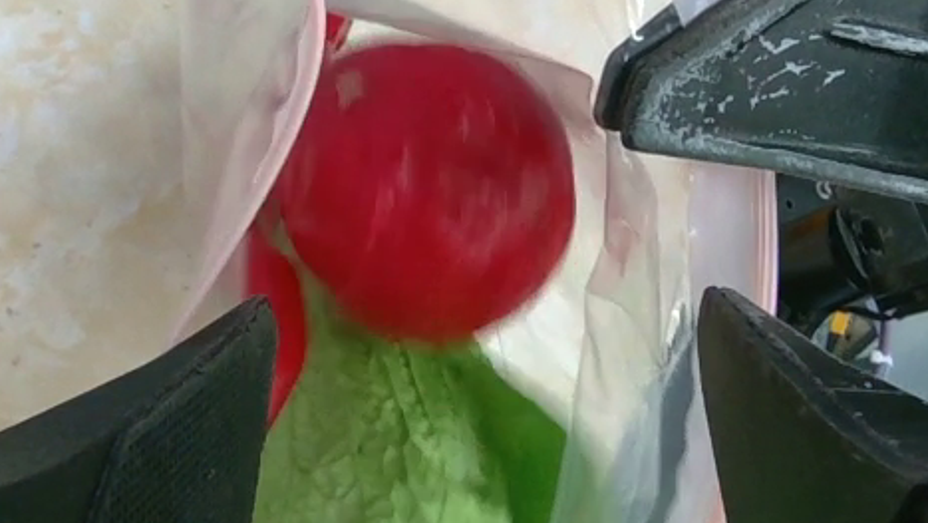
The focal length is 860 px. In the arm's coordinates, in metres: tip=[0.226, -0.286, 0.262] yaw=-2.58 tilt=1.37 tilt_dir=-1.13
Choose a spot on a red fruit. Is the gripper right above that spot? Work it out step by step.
Red fruit: at (428, 207)
Spot straight below the gripper: (188, 489)
Gap right in the image: about -0.007 m (measured parallel to the ground, though from here the point appears right of the landing spot)
Gap up in the image: about 0.022 m
Image right, in the arm's axes = (cos(yaw), sin(yaw)) = (cos(-2.58), sin(-2.58)) = (-0.846, -0.533)
Image up, in the arm's axes = (-sin(yaw), cos(yaw)) = (0.533, -0.846)
Move = gap right * image right + gap up * image up = -0.007 * (-0.846, -0.533) + 0.022 * (0.533, -0.846) = (0.018, -0.015) m
Goal = tip + move = (0.226, -0.286) + (0.018, -0.015) = (0.244, -0.301) m
Length of the move = sqrt(0.018^2 + (-0.015)^2) = 0.023 m
Lined up (within 0.02 m)? 0.023 >= 0.02, so no
